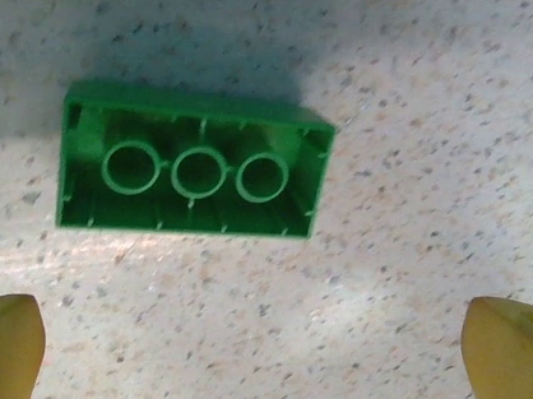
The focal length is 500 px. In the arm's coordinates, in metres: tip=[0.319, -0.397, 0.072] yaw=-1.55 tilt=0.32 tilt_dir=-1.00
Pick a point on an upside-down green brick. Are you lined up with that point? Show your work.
Upside-down green brick: at (194, 161)
Going straight down, the gripper lands at: (214, 239)
Gap right in the picture ≈ -0.004 m
Gap up in the picture ≈ 0.018 m
Picture right, in the arm's axes = (cos(yaw), sin(yaw)) = (cos(-1.55), sin(-1.55)) = (0.021, -1.000)
Picture up, in the arm's axes = (-sin(yaw), cos(yaw)) = (1.000, 0.021)
Move = gap right × picture right + gap up × picture up = -0.004 × (0.021, -1.000) + 0.018 × (1.000, 0.021) = (0.018, 0.004) m
Goal = tip + move = (0.319, -0.397) + (0.018, 0.004) = (0.337, -0.393) m
Length of the move = √(0.018² + 0.004²) = 0.018 m
Lined up (within 0.02 m)? 0.018 < 0.02, so yes
